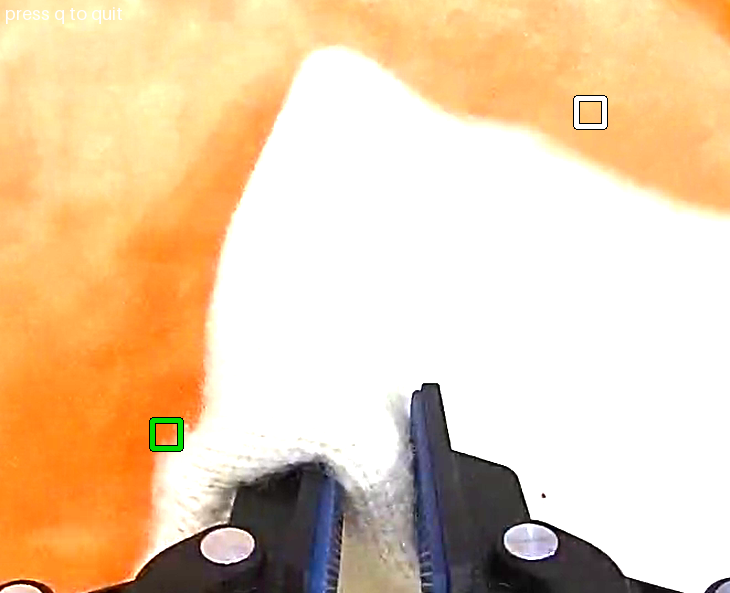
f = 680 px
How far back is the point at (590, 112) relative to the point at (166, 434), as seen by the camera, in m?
about 0.175 metres

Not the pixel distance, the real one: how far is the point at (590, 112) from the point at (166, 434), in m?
about 0.272 metres

